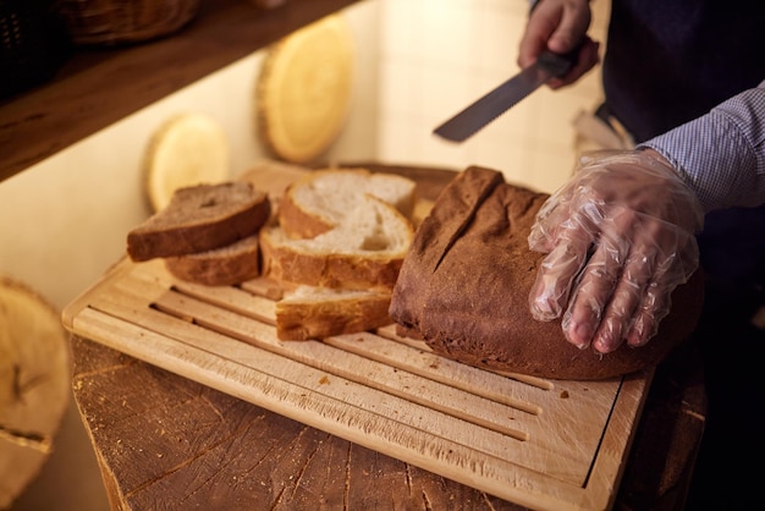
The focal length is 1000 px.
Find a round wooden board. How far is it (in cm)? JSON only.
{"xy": [306, 89], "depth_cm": 159.2}
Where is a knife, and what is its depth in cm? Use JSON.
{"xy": [506, 95], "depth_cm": 93.2}
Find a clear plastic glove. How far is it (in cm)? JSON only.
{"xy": [615, 249], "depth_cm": 74.3}
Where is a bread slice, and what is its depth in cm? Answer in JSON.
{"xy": [342, 249], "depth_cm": 89.5}
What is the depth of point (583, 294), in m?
0.742
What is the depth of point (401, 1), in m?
1.749
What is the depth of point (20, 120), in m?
0.876
